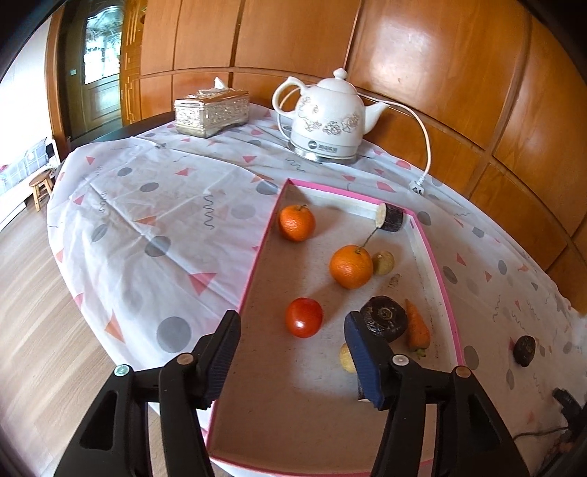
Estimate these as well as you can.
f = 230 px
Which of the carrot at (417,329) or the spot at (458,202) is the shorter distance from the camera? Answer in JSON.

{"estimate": "carrot at (417,329)"}

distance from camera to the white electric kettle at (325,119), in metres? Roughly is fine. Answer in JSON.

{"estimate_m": 0.35}

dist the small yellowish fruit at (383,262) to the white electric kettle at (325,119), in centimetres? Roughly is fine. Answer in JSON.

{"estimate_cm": 29}

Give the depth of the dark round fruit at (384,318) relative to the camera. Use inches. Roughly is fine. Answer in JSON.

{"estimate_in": 6}

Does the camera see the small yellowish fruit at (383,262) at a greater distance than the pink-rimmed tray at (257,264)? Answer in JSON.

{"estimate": true}

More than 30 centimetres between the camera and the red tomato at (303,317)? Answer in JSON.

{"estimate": false}

